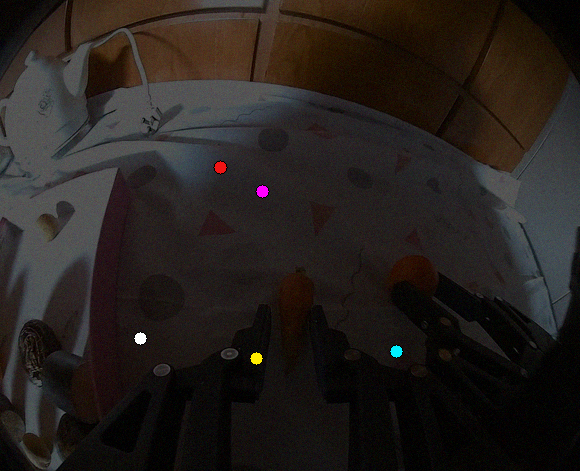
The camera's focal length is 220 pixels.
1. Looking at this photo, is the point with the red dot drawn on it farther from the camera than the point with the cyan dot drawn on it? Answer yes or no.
Yes.
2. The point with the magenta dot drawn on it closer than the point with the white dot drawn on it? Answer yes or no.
No.
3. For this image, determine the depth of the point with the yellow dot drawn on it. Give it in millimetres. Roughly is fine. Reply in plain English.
From the lens, the point with the yellow dot drawn on it is about 78 mm away.
